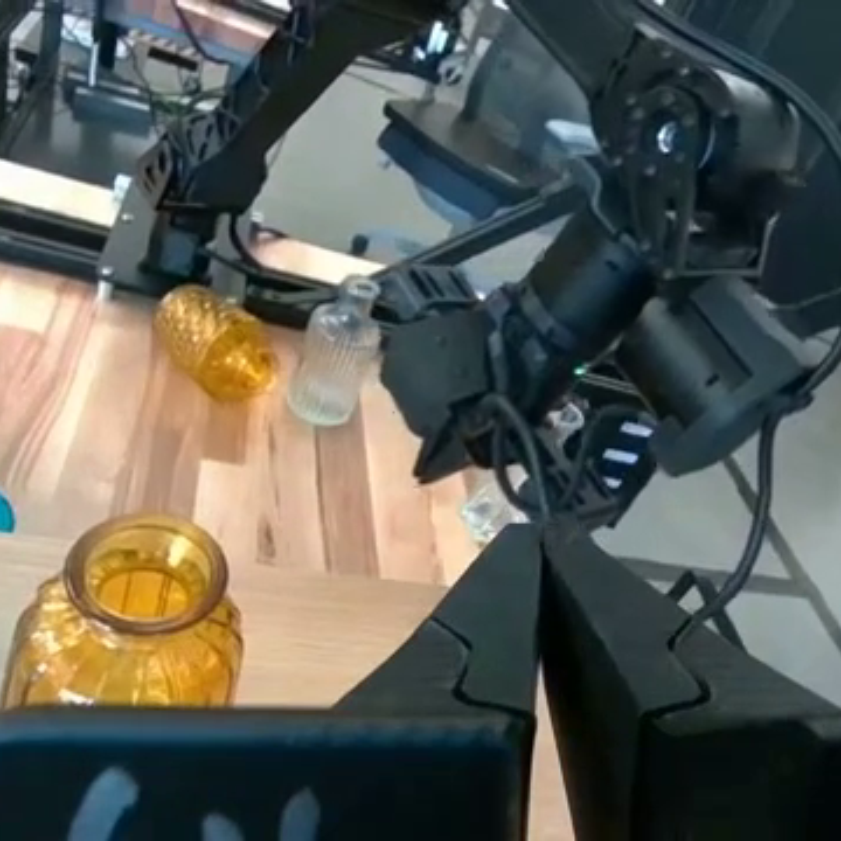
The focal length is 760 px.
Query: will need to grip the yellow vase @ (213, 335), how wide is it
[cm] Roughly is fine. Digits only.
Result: 7
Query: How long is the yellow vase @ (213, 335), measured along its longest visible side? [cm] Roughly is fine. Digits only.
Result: 11
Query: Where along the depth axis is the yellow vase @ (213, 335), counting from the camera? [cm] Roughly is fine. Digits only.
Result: 61
